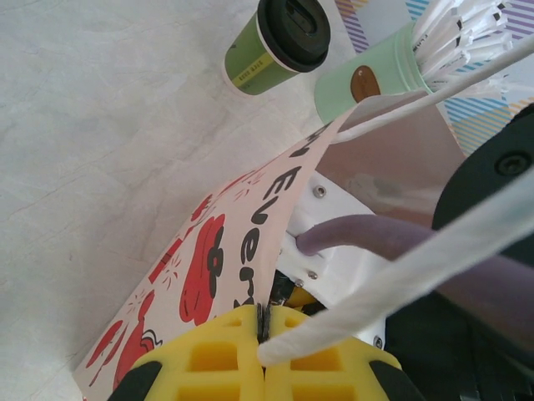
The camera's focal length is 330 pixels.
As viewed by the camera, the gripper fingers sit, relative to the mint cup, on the left.
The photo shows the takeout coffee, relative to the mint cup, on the left.
